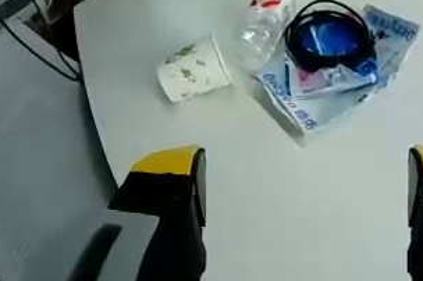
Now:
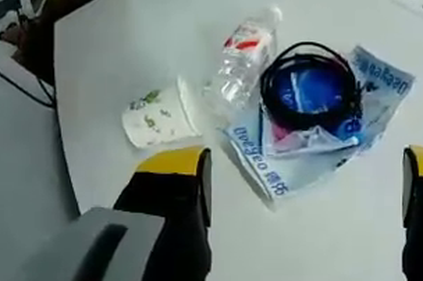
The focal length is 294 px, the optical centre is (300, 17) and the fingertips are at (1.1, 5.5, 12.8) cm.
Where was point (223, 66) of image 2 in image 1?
[251, 22]
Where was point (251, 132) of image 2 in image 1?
[278, 78]
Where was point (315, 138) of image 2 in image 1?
[337, 76]
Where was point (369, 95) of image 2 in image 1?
[381, 42]
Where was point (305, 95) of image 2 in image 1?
[325, 43]
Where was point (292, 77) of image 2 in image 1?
[312, 29]
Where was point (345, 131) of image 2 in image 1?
[363, 70]
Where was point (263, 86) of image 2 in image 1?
[287, 38]
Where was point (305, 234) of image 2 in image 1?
[333, 164]
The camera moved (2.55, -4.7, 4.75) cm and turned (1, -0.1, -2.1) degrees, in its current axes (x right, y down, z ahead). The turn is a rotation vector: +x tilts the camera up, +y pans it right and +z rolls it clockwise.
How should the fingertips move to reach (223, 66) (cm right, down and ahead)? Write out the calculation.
Match in image 1: (251, 22)
Lens distortion: small
Without the rotation = (251, 22) rotated by (-1, 0.1, 2.1) degrees = (251, 25)
Parallax in y = 25 - 66 = -41 px
Pixels from centre = 25 - 17 = 8 px
Depth = (focal length × move down - pixels from centre × move ahead) / parallax = (294 × (-4.7) - 8 × 4.75) / (-41) = (-1381.8 - 38) / (-41) = -1419.8 / (-41) = 34.6 cm
Right of the camera ≈ -9.5 cm
Down from the camera ≈ 5.9 cm
Offset = (right, down, depth) - fingertips = (-9.5, 5.9, 34.6) - (1.1, 5.5, 12.8) = (-10.6, 0.4, 21.8) cm
Between the fingers? no
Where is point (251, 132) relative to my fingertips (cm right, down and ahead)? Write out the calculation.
Match in image 1: (278, 78)
Lens distortion: too large to triangulate
Depth by eye ≈ 30.1 cm
Right of the camera ≈ -5.5 cm
Down from the camera ≈ 12.6 cm
Offset = (right, down, depth) - fingertips = (-5.5, 12.6, 30.1) - (1.1, 5.5, 12.8) = (-6.6, 7.1, 17.3) cm
Between the fingers? no
